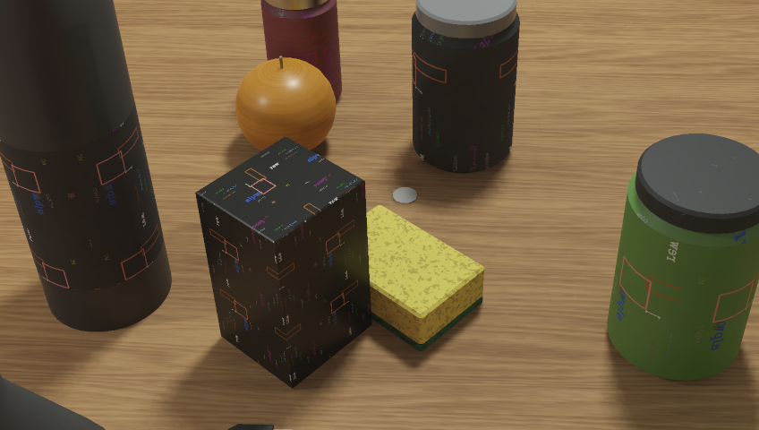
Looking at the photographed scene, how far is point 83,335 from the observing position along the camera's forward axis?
73.6cm

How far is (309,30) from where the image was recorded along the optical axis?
872 millimetres

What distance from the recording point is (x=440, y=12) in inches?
30.70

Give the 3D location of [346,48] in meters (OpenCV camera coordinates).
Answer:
(-0.031, -0.156, 1.008)

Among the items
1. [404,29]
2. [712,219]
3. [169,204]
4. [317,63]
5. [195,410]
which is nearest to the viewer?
[712,219]

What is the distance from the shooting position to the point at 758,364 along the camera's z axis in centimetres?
70.0

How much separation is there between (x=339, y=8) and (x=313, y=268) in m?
0.48

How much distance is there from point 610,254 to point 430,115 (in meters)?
0.17

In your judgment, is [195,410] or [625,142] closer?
[195,410]

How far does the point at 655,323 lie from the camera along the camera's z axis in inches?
26.02

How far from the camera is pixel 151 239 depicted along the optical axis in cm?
72.3

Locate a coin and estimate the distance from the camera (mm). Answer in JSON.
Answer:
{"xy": [405, 195], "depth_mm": 837}

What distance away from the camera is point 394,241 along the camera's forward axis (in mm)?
749

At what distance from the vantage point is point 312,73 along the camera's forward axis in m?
0.85

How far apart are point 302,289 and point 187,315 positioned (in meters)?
0.13

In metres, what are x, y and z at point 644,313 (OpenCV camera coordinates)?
(0.164, 0.061, 0.663)

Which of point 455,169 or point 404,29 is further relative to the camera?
point 404,29

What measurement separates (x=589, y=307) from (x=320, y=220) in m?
0.22

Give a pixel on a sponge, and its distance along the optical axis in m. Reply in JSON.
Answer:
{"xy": [418, 280], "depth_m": 0.718}
